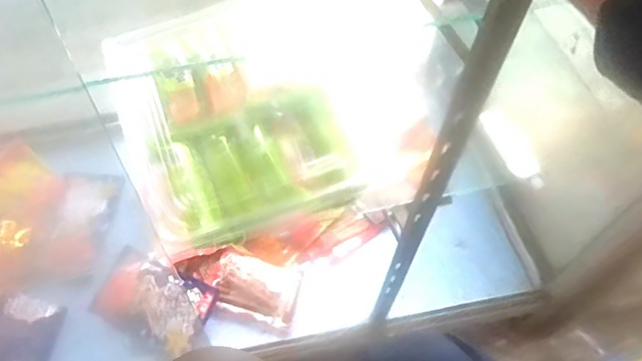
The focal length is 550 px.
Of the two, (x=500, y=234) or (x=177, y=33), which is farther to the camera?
(x=500, y=234)

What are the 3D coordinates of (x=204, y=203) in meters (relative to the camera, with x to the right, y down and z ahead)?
(-0.120, 0.024, 0.561)

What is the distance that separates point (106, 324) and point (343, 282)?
0.377 meters

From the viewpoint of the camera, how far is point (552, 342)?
0.973m

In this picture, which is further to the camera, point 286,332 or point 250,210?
point 286,332

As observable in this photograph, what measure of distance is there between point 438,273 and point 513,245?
13.1 centimetres

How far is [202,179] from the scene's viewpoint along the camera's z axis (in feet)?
1.898

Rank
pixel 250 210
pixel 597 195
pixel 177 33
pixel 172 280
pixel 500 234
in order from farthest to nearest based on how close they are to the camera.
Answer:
pixel 500 234 > pixel 172 280 > pixel 597 195 > pixel 177 33 > pixel 250 210

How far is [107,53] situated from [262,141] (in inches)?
8.78

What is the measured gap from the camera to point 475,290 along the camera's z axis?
3.008 feet

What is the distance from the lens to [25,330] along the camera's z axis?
81.9 centimetres

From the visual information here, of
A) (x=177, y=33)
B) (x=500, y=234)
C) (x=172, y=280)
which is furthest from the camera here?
(x=500, y=234)

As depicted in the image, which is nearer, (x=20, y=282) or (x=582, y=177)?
(x=582, y=177)

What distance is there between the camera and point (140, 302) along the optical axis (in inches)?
33.22

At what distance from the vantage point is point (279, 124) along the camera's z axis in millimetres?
619

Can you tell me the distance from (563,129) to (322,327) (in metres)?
0.434

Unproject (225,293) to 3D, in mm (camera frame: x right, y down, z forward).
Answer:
(-149, 174, 854)

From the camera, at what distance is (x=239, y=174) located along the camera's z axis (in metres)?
0.589

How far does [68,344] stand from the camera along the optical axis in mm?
822

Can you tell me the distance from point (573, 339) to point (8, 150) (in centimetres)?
102.4

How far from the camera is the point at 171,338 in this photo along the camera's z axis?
81.8 cm

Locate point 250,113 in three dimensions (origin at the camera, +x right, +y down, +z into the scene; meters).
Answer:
(-0.078, -0.074, 0.600)
